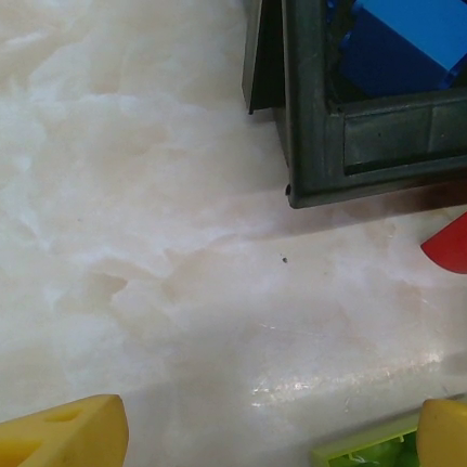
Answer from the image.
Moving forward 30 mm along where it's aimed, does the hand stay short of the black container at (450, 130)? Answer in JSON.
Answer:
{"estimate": true}
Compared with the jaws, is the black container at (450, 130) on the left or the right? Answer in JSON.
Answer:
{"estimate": "right"}
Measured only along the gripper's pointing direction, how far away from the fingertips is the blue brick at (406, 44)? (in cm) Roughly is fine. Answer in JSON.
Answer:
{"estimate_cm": 10}
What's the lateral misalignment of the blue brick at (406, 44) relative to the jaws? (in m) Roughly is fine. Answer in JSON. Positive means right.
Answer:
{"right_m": 0.05}
